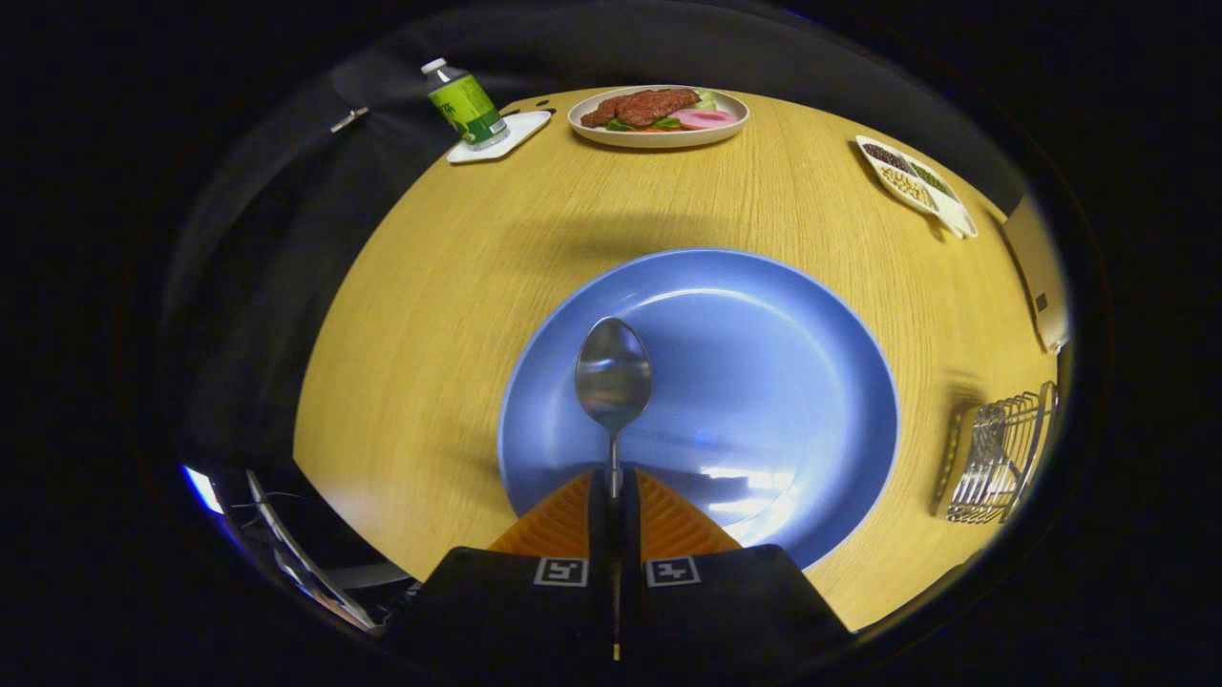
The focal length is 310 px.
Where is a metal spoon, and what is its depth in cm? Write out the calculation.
Pixel: (613, 375)
Edges: (589, 415), (649, 395)
Apparent size = sqrt((649 - 589)^2 + (415 - 395)^2) = 63 px
Real size ≈ 3.2 cm
Depth = focal length * real size / apparent size = 310 * 3.2 / 63 = 15.7 cm
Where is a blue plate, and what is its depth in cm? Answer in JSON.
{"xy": [766, 427], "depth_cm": 14.5}
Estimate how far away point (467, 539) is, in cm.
16.2
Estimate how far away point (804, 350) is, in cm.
15.0
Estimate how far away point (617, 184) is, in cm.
22.8
